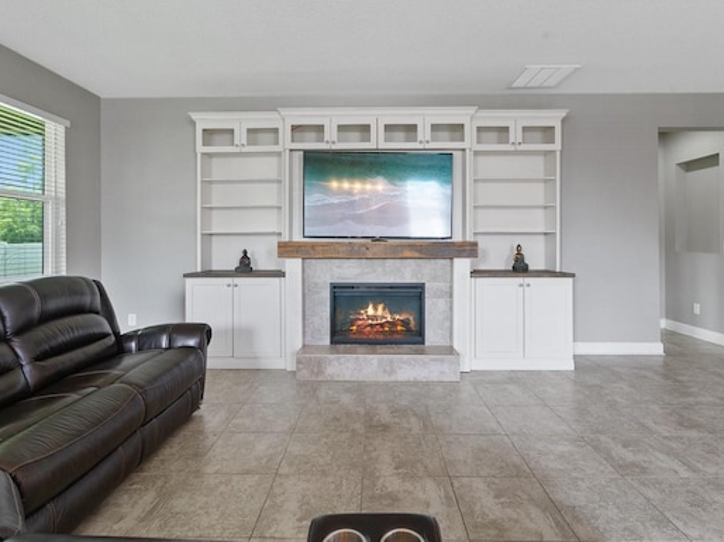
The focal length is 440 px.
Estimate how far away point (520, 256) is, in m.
4.38
